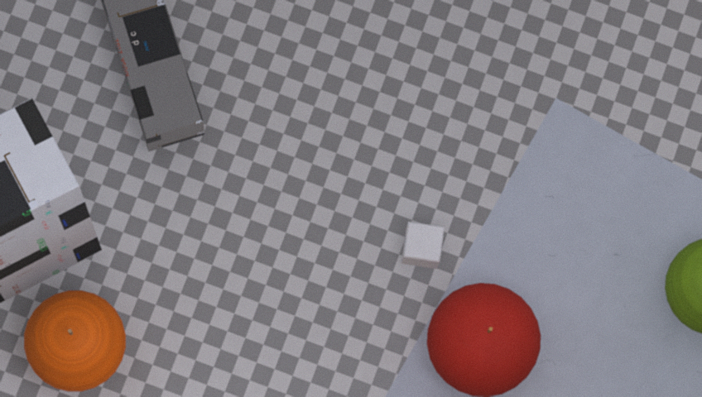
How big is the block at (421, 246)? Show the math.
Actual size: about 2.9 cm
Edge pixels: (419, 265), (425, 224)
Apparent size = sqrt((425 - 419)^2 + (265 - 224)^2) = 41 px
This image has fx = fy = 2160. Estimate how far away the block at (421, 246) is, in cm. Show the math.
Distance = focal length * actual size / apparent size = 2160 * 2.9 / 41 = 152.8 cm
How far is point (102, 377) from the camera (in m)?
1.446
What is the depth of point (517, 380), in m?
1.450
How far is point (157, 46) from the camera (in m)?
1.502
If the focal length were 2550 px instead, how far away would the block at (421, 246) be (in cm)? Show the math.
Distance = focal length * actual size / apparent size = 2550 * 2.9 / 41 = 180.4 cm
